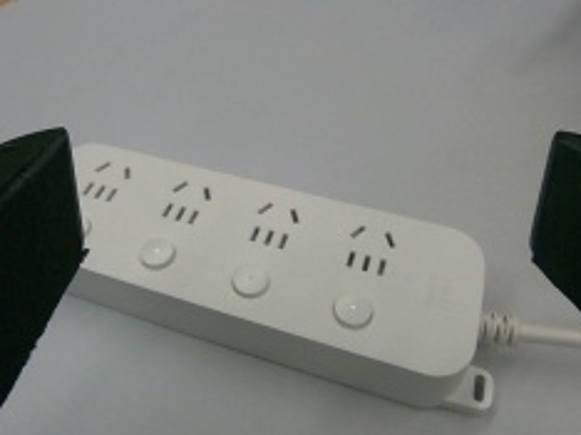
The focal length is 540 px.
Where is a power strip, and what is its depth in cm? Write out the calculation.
Pixel: (321, 284)
Opposite edges: (264, 357), (303, 195)
Apparent size = √((303 - 264)² + (357 - 195)²) = 167 px
True size ≈ 7.2 cm
Distance from the camera = focal length · true size / apparent size = 540 · 7.2 / 167 = 23.3 cm
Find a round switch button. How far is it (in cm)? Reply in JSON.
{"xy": [353, 309], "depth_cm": 20.4}
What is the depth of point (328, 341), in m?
0.198
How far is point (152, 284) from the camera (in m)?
0.218
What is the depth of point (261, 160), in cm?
30.4
